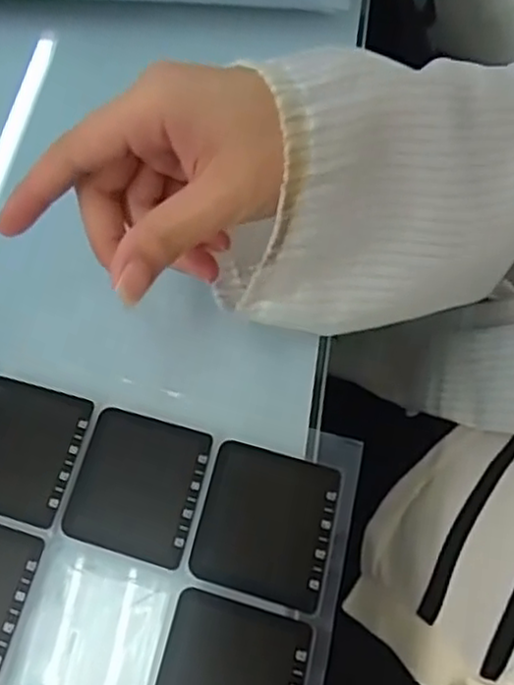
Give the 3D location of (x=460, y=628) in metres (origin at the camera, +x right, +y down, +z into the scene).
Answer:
(0.088, 0.126, 0.336)

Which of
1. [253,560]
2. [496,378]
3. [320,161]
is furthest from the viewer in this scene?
[496,378]

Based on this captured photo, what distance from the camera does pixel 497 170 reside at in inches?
11.81

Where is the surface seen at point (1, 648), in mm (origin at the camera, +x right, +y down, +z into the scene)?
(-95, 114, 257)

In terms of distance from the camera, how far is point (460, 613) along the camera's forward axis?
339 mm

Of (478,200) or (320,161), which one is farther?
(478,200)

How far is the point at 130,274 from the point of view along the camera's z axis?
0.239 m

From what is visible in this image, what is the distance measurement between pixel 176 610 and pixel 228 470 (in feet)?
0.187

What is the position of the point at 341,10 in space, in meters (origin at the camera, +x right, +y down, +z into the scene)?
(0.047, -0.186, 0.392)

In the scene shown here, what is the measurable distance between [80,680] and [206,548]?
65 mm

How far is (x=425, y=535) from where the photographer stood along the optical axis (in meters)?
0.371

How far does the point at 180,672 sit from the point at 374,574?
0.472 feet

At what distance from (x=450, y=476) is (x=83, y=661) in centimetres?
20.9

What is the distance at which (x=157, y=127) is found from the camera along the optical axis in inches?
9.62

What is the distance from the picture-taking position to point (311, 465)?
0.969 ft

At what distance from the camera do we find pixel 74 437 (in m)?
0.291

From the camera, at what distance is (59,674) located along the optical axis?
0.838 ft

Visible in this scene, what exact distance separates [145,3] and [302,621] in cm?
33.1

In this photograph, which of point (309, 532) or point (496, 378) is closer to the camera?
point (309, 532)

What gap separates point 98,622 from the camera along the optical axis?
0.869 feet

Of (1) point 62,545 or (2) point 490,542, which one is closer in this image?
(1) point 62,545

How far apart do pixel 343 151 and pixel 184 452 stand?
0.444 ft

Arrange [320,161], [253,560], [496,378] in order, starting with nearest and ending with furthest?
[320,161] < [253,560] < [496,378]
